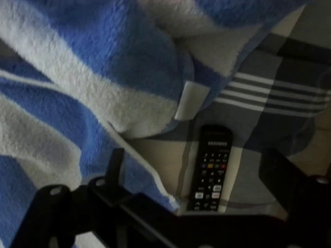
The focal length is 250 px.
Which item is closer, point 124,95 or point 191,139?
point 124,95

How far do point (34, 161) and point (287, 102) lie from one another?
293 millimetres

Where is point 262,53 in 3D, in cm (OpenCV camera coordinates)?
(10.6, -7.7, 28.9)

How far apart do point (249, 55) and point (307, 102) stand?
0.348 feet

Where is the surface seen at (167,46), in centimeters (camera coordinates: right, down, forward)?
(0.1, -6.2, 20.3)

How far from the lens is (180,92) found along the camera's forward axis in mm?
235

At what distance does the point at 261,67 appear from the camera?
0.963 ft

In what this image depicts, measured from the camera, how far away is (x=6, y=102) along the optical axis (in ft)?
0.686

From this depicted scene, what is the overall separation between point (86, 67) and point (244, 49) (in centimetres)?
16.8

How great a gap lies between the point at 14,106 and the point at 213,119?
0.211 meters

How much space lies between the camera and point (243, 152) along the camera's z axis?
32.9cm

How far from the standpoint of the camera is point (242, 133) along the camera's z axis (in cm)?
32.0

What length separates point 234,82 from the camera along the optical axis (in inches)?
11.58

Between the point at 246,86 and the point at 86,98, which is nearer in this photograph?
the point at 86,98

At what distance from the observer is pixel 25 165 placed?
250mm

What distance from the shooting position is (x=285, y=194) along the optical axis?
5.39 inches

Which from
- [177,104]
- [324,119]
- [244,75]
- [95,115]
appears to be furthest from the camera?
[324,119]

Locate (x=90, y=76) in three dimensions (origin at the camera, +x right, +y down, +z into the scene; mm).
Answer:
(-53, -33, 174)

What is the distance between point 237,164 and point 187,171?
0.066 m

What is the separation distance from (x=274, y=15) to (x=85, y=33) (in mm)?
157

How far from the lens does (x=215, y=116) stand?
306 millimetres

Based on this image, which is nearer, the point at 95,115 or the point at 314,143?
the point at 95,115

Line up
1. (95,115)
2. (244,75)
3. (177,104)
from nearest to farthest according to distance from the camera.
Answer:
(95,115) → (177,104) → (244,75)
